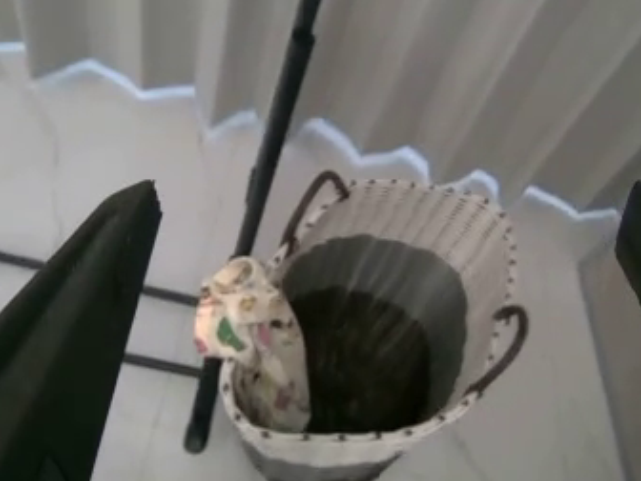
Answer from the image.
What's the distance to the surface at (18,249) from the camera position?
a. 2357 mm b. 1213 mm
b
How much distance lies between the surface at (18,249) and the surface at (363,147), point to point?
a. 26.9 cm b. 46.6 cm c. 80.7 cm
c
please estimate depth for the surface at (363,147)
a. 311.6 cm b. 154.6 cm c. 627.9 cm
b
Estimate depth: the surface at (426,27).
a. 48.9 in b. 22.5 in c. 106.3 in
a
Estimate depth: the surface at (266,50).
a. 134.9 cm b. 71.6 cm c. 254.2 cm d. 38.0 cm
a
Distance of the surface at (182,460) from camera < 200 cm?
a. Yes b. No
a
